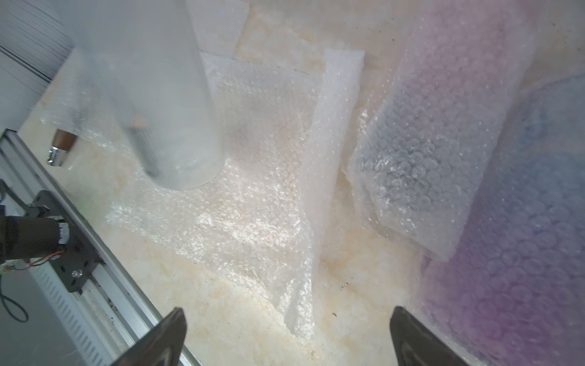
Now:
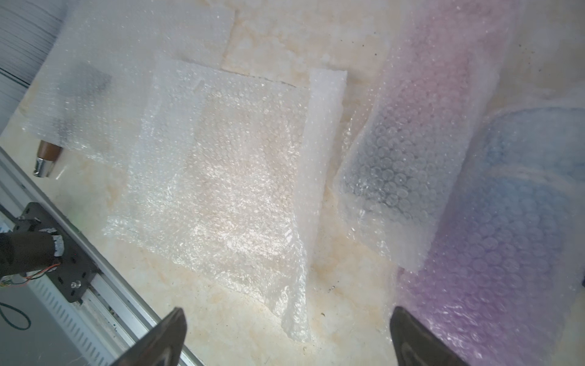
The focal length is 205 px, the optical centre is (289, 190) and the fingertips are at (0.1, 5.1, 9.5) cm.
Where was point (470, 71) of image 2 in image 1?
[507, 33]
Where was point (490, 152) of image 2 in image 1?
[530, 125]
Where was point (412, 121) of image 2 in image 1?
[440, 87]
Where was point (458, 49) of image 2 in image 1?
[491, 10]
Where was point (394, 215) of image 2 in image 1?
[422, 189]
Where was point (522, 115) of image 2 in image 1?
[570, 82]
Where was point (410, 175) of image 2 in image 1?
[439, 144]
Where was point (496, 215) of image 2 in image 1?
[546, 191]
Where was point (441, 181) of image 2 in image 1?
[476, 152]
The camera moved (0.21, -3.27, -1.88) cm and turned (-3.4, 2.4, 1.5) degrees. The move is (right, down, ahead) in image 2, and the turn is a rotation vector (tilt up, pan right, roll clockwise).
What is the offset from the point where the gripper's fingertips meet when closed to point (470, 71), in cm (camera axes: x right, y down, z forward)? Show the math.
In image 1: (507, 33)
Lens distortion: small
With the camera's turn undone = (507, 33) rotated by (3.4, -2.4, -1.5) degrees = (495, 14)
Disparity in y = 14 - 71 = -57 px
Pixels from centre = 14 - 190 = -176 px
Depth = (focal length · move down - pixels from centre · move ahead) / disparity = (205 · (-3.27) - (-176) · (-1.88)) / (-57) = (-670.35 - 330.88) / (-57) = -1001.23 / (-57) = 17.6 cm
Right of the camera ≈ 15.6 cm
Down from the camera ≈ -9.5 cm
From the fingertips = (right, down, depth) - fingertips = (15.6, -9.5, 17.6) - (0.1, 5.1, 9.5) = (15.5, -14.6, 8.1) cm
Between the fingers? no
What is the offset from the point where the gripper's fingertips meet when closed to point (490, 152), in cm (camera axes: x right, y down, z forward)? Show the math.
In image 1: (530, 125)
Lens distortion: small
With the camera's turn undone = (530, 125) rotated by (3.4, -2.4, -1.5) degrees = (513, 109)
Disparity in y = 109 - 152 = -43 px
Pixels from centre = 109 - 190 = -81 px
Depth = (focal length · move down - pixels from centre · move ahead) / disparity = (205 · (-3.27) - (-81) · (-1.88)) / (-43) = (-670.35 - 152.28) / (-43) = -822.63 / (-43) = 19.1 cm
Right of the camera = (x - centre x) · depth / focal length = (490 - 289) · 19.1 / 205 = 18.7 cm
Down from the camera = (y - centre y) · depth / focal length = (152 - 190) · 19.1 / 205 = -3.5 cm
From the fingertips = (right, down, depth) - fingertips = (18.7, -3.5, 19.1) - (0.1, 5.1, 9.5) = (18.6, -8.6, 9.6) cm
Between the fingers? no
